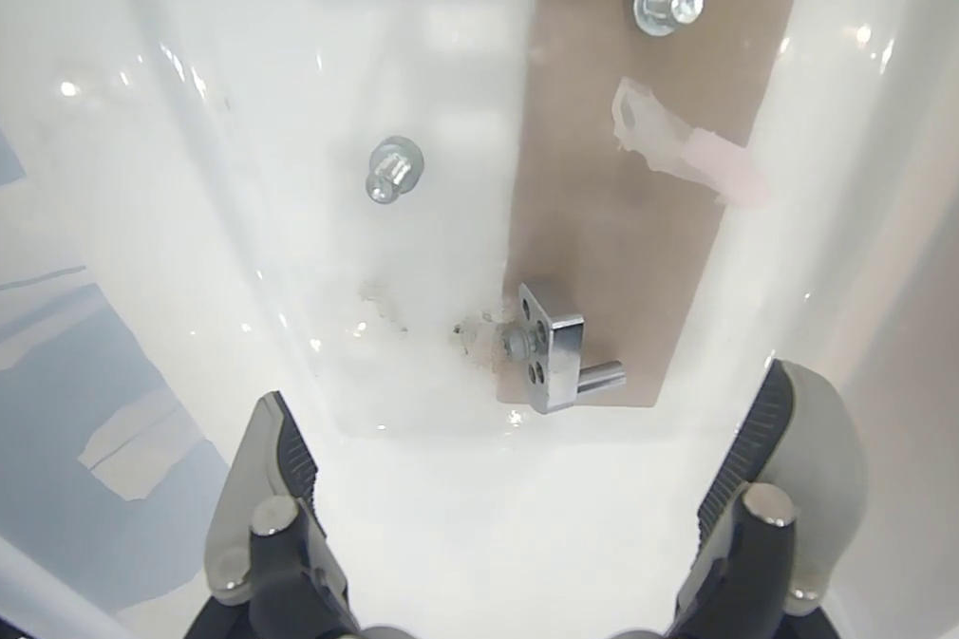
If the picture were rotated 90 degrees to the right, would the stubby silver bolt at (x=395, y=166) sit below or above the brown card strip? Answer: above
Numbering the items starting from the image's right edge, which gets number 1, the brown card strip or the stubby silver bolt at (x=395, y=166)? Answer: the brown card strip
